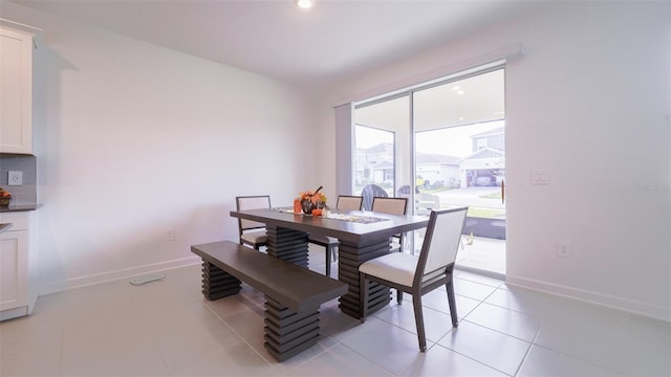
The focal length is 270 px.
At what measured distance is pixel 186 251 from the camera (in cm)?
333

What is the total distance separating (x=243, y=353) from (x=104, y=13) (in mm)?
3234

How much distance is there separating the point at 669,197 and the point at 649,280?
2.13ft

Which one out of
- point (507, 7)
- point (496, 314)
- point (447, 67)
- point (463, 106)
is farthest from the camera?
point (463, 106)

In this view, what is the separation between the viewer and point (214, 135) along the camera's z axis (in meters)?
3.57

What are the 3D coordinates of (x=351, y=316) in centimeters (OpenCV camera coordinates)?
(13, 100, 208)

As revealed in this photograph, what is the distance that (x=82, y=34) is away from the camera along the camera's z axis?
2.68 meters

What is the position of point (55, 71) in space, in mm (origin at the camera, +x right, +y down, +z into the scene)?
(-2679, -1117, 2555)

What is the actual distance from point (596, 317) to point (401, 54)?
3206 millimetres

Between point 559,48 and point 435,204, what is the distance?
6.87ft

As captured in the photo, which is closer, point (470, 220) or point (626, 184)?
point (626, 184)

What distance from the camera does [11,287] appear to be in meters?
1.95

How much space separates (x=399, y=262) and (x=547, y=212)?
169cm

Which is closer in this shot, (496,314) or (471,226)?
(496,314)

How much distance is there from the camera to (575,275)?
2371mm

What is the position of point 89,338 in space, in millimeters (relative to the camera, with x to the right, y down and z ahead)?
(-1624, 994, 1767)

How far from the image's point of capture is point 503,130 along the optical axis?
290cm

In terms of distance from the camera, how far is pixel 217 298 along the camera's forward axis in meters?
2.36

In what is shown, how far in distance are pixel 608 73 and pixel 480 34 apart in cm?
119

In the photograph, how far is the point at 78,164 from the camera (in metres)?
2.67

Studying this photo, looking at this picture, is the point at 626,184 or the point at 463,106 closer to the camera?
the point at 626,184

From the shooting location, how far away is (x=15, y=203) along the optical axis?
2.34 m

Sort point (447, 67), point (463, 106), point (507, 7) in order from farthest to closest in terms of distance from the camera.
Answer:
point (463, 106) → point (447, 67) → point (507, 7)
